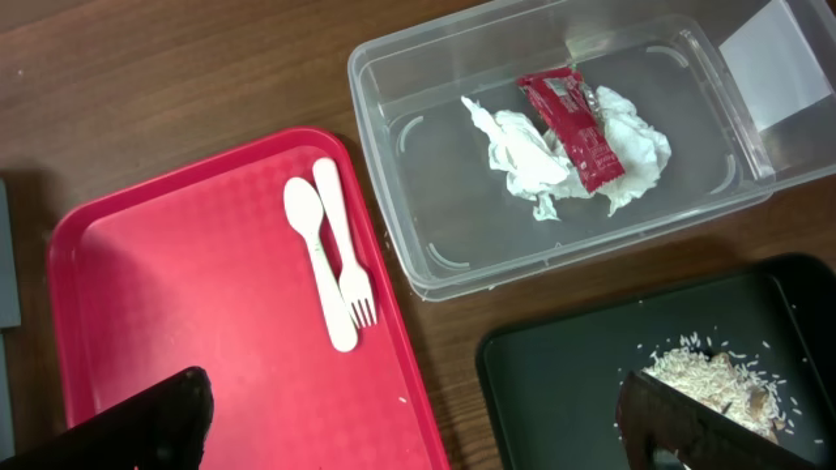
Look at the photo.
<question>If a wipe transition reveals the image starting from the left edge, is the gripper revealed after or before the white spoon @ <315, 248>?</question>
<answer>After.</answer>
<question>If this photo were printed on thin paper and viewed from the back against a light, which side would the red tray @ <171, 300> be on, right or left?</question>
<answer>Right.</answer>
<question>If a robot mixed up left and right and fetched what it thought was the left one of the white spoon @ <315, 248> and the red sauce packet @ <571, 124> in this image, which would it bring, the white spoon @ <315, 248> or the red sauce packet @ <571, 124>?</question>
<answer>The red sauce packet.</answer>
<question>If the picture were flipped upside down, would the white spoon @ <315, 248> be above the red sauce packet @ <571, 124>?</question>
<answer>Yes.</answer>
